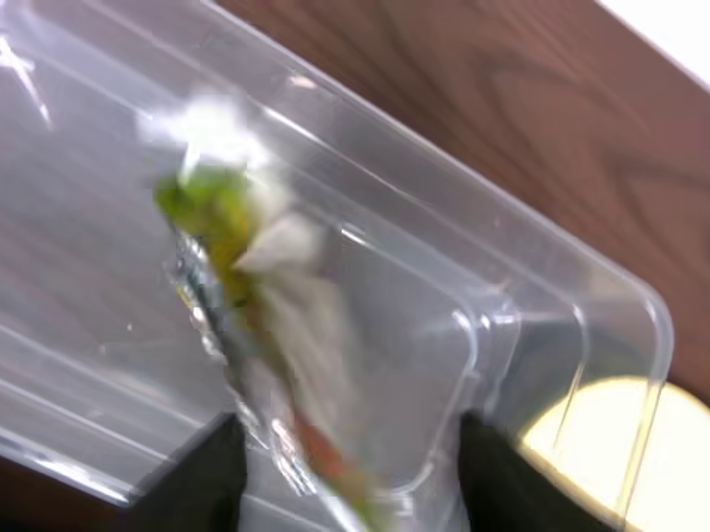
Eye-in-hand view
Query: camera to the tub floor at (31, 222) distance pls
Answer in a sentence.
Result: The camera sees the tub floor at (31, 222) at a depth of 8.2in.
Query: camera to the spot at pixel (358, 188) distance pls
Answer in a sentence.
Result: The camera sees the spot at pixel (358, 188) at a depth of 9.7in.
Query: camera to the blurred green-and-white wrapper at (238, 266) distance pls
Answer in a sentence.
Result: The camera sees the blurred green-and-white wrapper at (238, 266) at a depth of 8.8in.
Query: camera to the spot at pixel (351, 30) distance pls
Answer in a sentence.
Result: The camera sees the spot at pixel (351, 30) at a depth of 10.7in.
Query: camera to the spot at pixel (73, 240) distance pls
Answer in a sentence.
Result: The camera sees the spot at pixel (73, 240) at a depth of 8.4in.
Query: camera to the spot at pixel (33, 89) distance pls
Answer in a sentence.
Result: The camera sees the spot at pixel (33, 89) at a depth of 8.5in.
